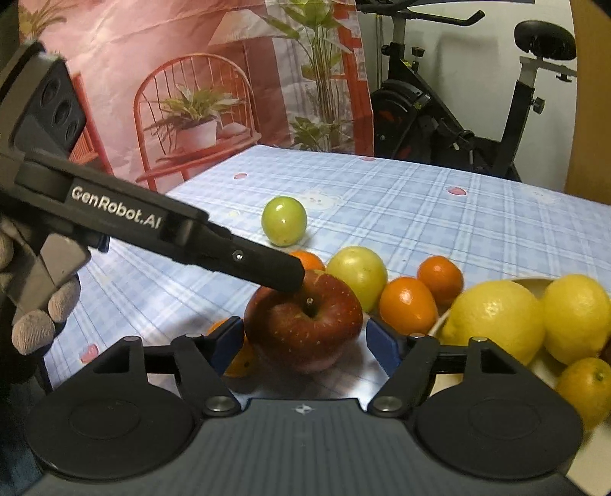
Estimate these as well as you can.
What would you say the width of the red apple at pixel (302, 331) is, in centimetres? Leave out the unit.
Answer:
4.0
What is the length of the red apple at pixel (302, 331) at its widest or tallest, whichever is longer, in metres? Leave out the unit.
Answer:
0.057
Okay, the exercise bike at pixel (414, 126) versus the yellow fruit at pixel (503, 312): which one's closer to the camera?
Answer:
yellow fruit
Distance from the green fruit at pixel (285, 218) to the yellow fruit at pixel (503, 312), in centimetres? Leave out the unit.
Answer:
19.5
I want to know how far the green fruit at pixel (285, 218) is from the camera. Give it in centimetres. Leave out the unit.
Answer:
25.8
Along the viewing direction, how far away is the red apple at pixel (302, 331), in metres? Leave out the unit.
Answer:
0.126
